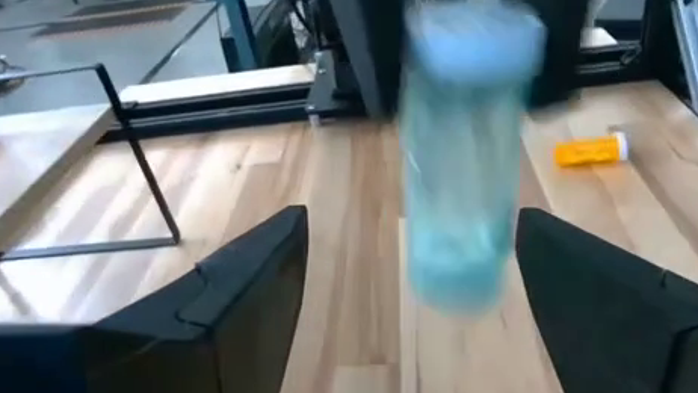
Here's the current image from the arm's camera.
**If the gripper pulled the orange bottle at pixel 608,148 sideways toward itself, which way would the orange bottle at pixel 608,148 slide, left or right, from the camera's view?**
left

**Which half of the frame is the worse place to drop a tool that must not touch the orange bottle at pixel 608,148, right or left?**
right

